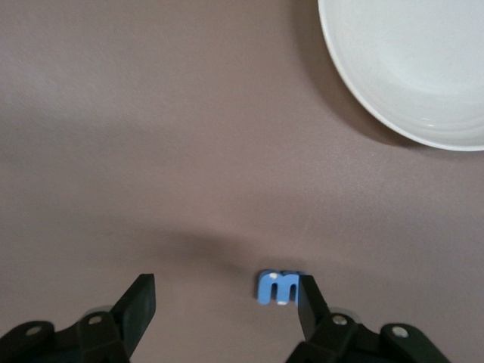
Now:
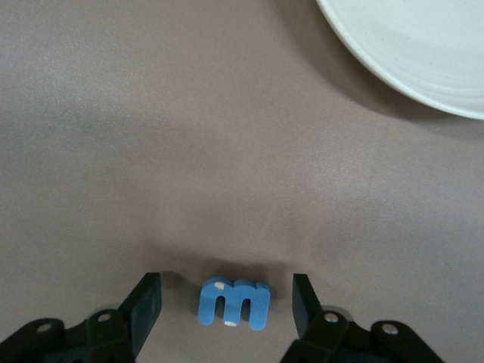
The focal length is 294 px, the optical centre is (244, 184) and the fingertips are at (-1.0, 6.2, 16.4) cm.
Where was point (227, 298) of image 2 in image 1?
[279, 285]
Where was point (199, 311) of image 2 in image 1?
[259, 295]
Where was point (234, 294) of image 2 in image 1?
[284, 281]
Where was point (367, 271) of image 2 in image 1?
[380, 260]
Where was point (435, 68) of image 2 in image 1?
[424, 110]
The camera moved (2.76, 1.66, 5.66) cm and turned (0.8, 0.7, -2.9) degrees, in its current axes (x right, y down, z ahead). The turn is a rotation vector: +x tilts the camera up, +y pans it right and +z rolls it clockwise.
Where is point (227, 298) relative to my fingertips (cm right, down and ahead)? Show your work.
In image 1: (279, 285)
Lens distortion: small
Corrected for the turn = (279, 285) rotated by (-0.8, -0.7, 2.9) degrees = (270, 291)
Parallax in x = 270 - 227 = 43 px
Pixels from centre = 270 - 244 = 26 px
Depth = (focal length * move right - pixels from centre * move ahead) / parallax = (294 * 2.76 - 26 * 5.66) / 43 = (811.44 - 147.16) / 43 = 664.28 / 43 = 15.4 cm
Right of the camera = (x - centre x) * depth / focal length = (227 - 244) * 15.4 / 294 = -0.9 cm
Down from the camera = (y - centre y) * depth / focal length = (298 - 184) * 15.4 / 294 = 6.0 cm
Offset = (right, down, depth) - fingertips = (-0.9, 6.0, 15.4) - (-1.0, 6.2, 16.4) = (0.1, -0.2, -1.0) cm
If I closed now, would that point be between the fingertips? yes
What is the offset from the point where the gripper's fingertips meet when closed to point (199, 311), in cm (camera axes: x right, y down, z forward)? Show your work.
In image 1: (259, 295)
Lens distortion: small
Corrected for the turn = (259, 295) rotated by (-0.8, -0.7, 2.9) degrees = (250, 300)
Parallax in x = 250 - 199 = 51 px
Pixels from centre = 250 - 244 = 6 px
Depth = (focal length * move right - pixels from centre * move ahead) / parallax = (294 * 2.76 - 6 * 5.66) / 51 = (811.44 - 33.96) / 51 = 777.48 / 51 = 15.2 cm
Right of the camera = (x - centre x) * depth / focal length = (199 - 244) * 15.2 / 294 = -2.3 cm
Down from the camera = (y - centre y) * depth / focal length = (311 - 184) * 15.2 / 294 = 6.6 cm
Offset = (right, down, depth) - fingertips = (-2.3, 6.6, 15.2) - (-1.0, 6.2, 16.4) = (-1.3, 0.4, -1.2) cm
If I closed now, would that point be between the fingertips? yes
